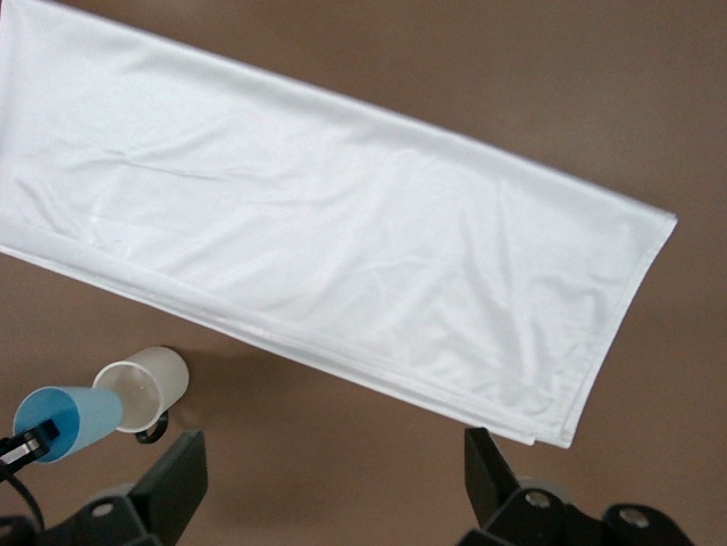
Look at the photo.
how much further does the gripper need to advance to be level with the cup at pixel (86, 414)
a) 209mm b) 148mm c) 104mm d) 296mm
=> d
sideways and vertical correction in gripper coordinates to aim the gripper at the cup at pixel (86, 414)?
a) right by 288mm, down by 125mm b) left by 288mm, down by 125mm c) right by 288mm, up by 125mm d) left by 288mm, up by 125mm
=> b
